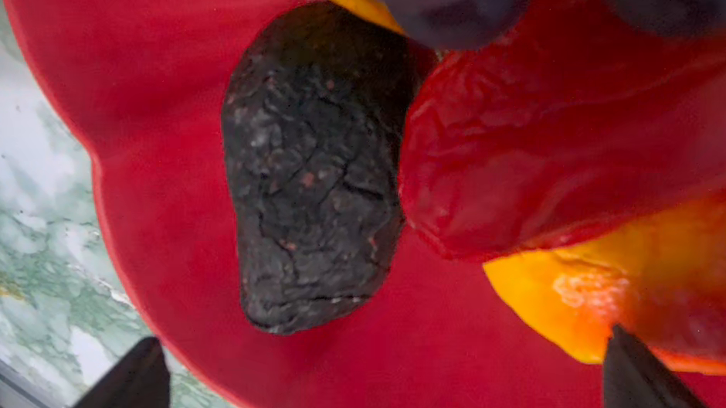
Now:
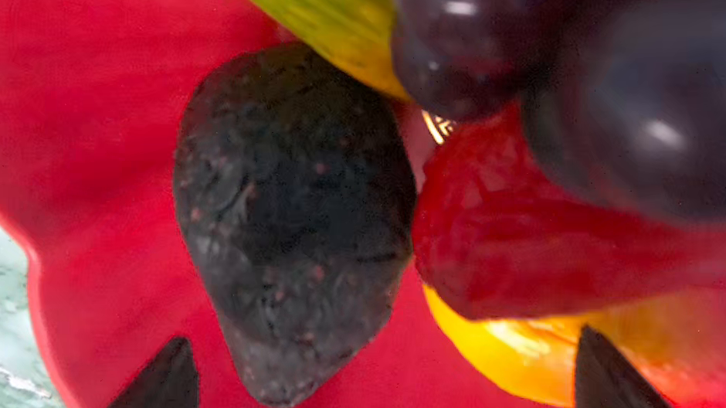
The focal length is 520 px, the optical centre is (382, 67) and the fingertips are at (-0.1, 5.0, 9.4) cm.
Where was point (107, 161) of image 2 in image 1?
[159, 87]
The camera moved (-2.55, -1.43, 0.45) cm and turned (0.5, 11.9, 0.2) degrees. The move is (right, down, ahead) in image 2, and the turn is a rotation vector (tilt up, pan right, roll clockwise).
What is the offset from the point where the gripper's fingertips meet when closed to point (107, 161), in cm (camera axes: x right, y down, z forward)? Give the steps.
Same point in image 1: (159, 87)
Lens distortion: small
With the camera's turn undone = (159, 87) rotated by (-0.5, -11.9, -0.2) degrees = (16, 95)
Shift in x = 16 − 107 = -91 px
Pixels from centre = 16 − 382 = -366 px
Depth = (focal length × move right − pixels from centre × move ahead) / shift = (520 × (-2.55) − (-366) × 0.45) / (-91) = (-1326 − (-164.7)) / (-91) = -1161.3 / (-91) = 12.8 cm
Right of the camera = (x − centre x) × depth / focal length = (107 − 382) × 12.8 / 520 = -6.8 cm
Down from the camera = (y − centre y) × depth / focal length = (161 − 67) × 12.8 / 520 = 2.3 cm
From the fingertips = (right, down, depth) − fingertips = (-6.8, 2.3, 12.8) − (-0.1, 5.0, 9.4) = (-6.7, -2.7, 3.4) cm
Between the fingers? no
